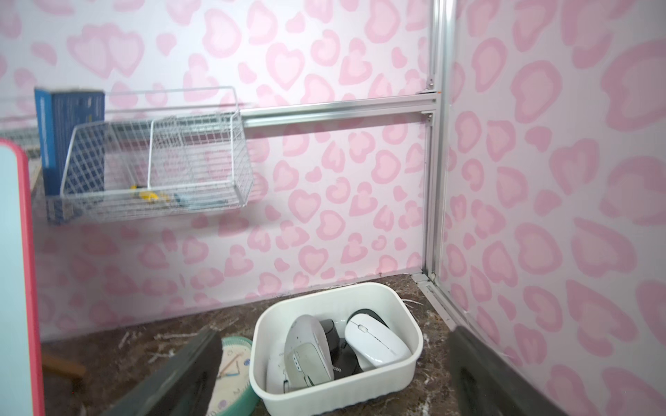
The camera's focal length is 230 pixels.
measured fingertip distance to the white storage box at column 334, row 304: 36.7 cm
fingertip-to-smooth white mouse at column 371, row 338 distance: 29.7 cm
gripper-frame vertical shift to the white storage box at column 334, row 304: down 26.1 cm
